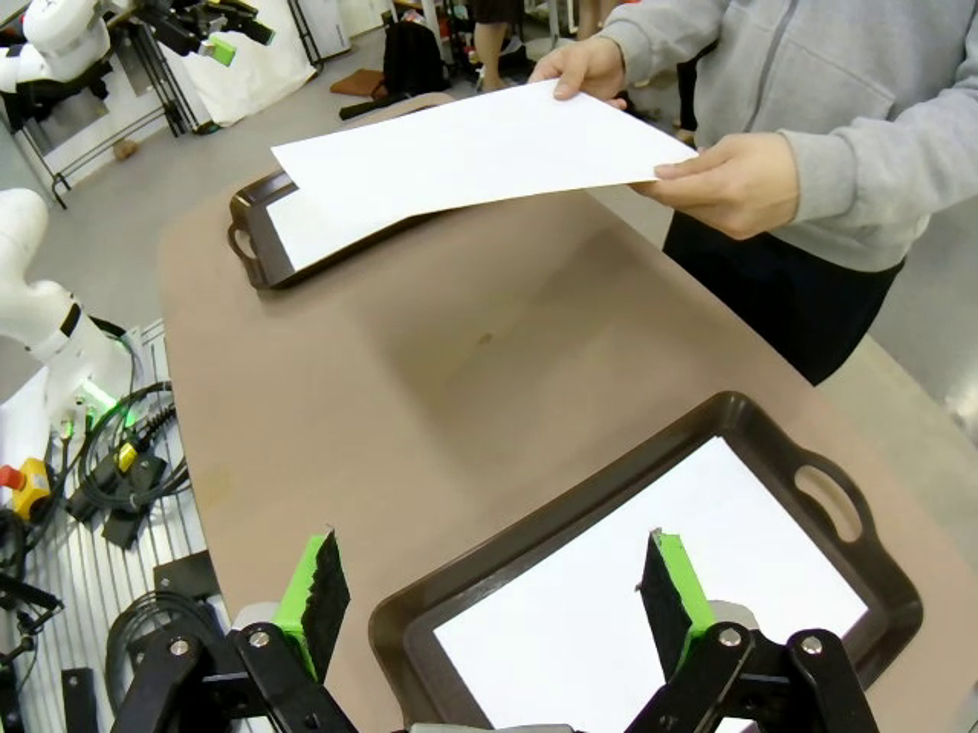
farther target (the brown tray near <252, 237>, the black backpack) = The black backpack
